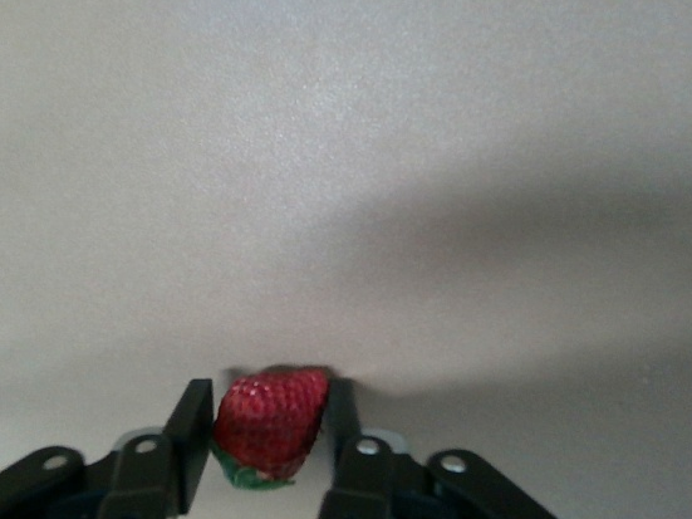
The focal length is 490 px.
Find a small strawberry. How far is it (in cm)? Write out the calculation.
Pixel: (271, 410)
Edge pixels: (251, 487), (280, 373)
Span in the image = √((280 − 251)² + (487 − 373)²) = 118 px
True span ≈ 3.2 cm
Depth = focal length × true span / span in the image = 490 × 3.2 / 118 = 13.3 cm
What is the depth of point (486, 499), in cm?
9.7
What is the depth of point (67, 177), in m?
0.178
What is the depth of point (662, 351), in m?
0.130
